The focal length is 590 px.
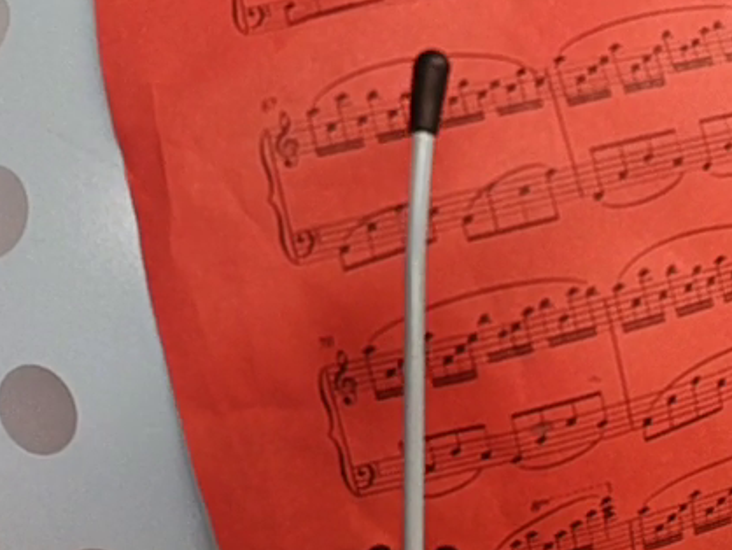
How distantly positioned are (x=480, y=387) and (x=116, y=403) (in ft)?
0.25

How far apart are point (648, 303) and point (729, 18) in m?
0.07

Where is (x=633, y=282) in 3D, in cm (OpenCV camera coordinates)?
(5.3, 0.2, 11.0)

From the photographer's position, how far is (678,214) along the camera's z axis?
109 mm

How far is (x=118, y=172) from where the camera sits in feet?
0.38

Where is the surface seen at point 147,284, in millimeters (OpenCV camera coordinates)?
(-44, 2, 115)

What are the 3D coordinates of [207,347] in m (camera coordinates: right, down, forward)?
(-0.032, 0.015, 0.116)

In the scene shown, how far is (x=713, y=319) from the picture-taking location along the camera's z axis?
10.8 centimetres

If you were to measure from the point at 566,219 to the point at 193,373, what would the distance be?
0.265ft

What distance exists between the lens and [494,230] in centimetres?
11.1

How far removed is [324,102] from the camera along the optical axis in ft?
0.37

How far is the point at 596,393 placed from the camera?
111mm

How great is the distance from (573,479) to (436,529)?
0.03 m

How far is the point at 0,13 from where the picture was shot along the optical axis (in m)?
0.12

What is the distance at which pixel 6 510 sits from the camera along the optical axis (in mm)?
116

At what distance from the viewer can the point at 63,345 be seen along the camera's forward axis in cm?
11.5

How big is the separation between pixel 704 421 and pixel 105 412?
128mm
